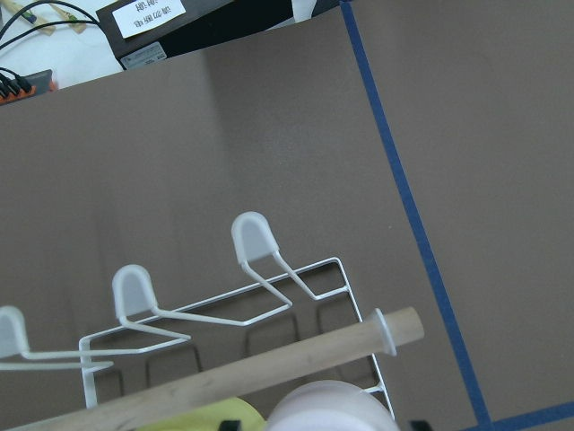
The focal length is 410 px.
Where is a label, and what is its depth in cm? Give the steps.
Location: (152, 53)
Opposite edges: (125, 66), (162, 49)
Apparent span = sqrt((162 - 125)**2 + (66 - 49)**2) = 41 px
True span ~ 5.0 cm
Depth = focal length * true span / apparent span = 410 * 5.0 / 41 = 50.0 cm
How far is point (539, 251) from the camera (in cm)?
33.9
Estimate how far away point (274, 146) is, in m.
0.390
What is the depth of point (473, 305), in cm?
33.3
